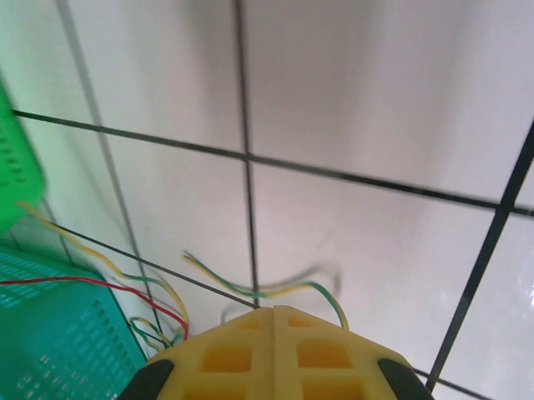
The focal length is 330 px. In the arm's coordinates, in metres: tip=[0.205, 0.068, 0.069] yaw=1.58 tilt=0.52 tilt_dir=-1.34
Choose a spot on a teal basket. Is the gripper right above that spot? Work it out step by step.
Teal basket: pixel (69, 346)
Going straight down, the gripper lands at: (345, 211)
Offset right in the picture ≈ -0.177 m
Offset up in the picture ≈ -0.139 m
Picture right, in the arm's axes = (cos(yaw), sin(yaw)) = (cos(1.58), sin(1.58)) = (-0.009, 1.000)
Picture up, in the arm's axes = (-sin(yaw), cos(yaw)) = (-1.000, -0.009)
Move = offset right · picture right + offset up · picture up = -0.177 · (-0.009, 1.000) + (-0.139) · (-1.000, -0.009) = (0.141, -0.176) m
Goal = tip + move = (0.205, 0.068) + (0.141, -0.176) = (0.346, -0.108) m
Length of the move = √(0.141² + (-0.176)²) = 0.226 m
Lined up (within 0.02 m)? 0.226 ≥ 0.02, so no
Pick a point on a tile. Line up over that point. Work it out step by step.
Tile: pixel (403, 250)
Going straight down, the gripper lands at: (345, 211)
Offset right in the picture ≈ 0.026 m
Offset up in the picture ≈ -0.011 m
Picture right, in the arm's axes = (cos(yaw), sin(yaw)) = (cos(1.58), sin(1.58)) = (-0.009, 1.000)
Picture up, in the arm's axes = (-sin(yaw), cos(yaw)) = (-1.000, -0.009)
Move = offset right · picture right + offset up · picture up = 0.026 · (-0.009, 1.000) + (-0.011) · (-1.000, -0.009) = (0.011, 0.026) m
Goal = tip + move = (0.205, 0.068) + (0.011, 0.026) = (0.216, 0.094) m
Length of the move = √(0.011² + 0.026²) = 0.028 m
Lined up to begin with (within 0.02 m)? 0.028 ≥ 0.02, so no
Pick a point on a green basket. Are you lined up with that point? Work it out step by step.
Green basket: pixel (21, 175)
Going straight down, the gripper lands at: (345, 211)
Offset right in the picture ≈ -0.223 m
Offset up in the picture ≈ -0.024 m (measured parallel to the ground, though from here the point appears above the landing spot)
Picture right, in the arm's axes = (cos(yaw), sin(yaw)) = (cos(1.58), sin(1.58)) = (-0.009, 1.000)
Picture up, in the arm's axes = (-sin(yaw), cos(yaw)) = (-1.000, -0.009)
Move = offset right · picture right + offset up · picture up = -0.223 · (-0.009, 1.000) + (-0.024) · (-1.000, -0.009) = (0.026, -0.223) m
Goal = tip + move = (0.205, 0.068) + (0.026, -0.223) = (0.231, -0.155) m
Length of the move = √(0.026² + (-0.223)²) = 0.225 m
Lined up (within 0.02 m)? 0.225 ≥ 0.02, so no
